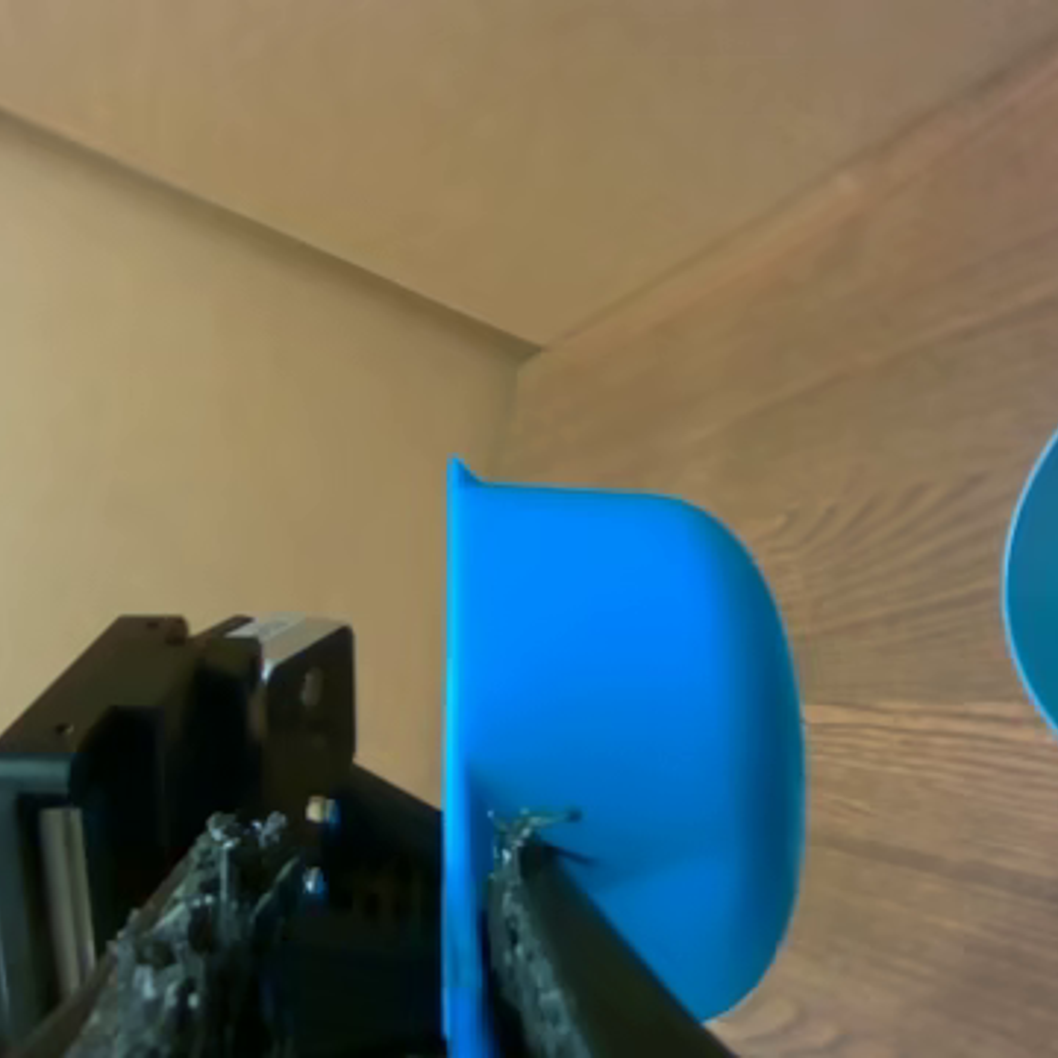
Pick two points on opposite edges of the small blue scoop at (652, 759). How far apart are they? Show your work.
True size ~ 4.5 cm
Opposite edges: (448, 759), (800, 759)
Size in pixels = 800 - 448 = 352 px
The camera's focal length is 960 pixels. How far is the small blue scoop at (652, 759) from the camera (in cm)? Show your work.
Depth = focal length * true size / size in pixels = 960 * 4.5 / 352 = 12.3 cm
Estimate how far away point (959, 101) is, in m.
0.575
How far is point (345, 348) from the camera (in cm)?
99.6
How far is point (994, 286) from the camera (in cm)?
51.3
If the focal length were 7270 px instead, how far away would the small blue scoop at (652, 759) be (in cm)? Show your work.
Depth = focal length * true size / size in pixels = 7270 * 4.5 / 352 = 92.9 cm
